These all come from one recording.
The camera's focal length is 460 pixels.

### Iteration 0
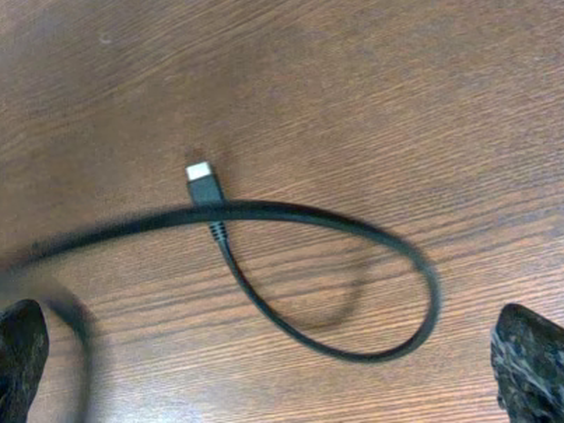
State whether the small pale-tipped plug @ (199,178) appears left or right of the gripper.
left
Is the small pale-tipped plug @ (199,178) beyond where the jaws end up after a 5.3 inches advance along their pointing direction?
yes

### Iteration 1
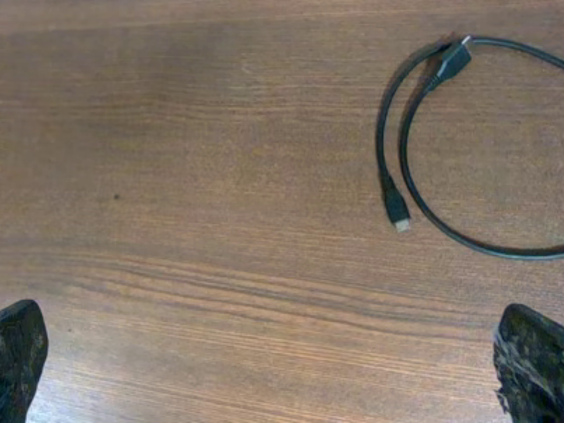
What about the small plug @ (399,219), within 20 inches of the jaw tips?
yes
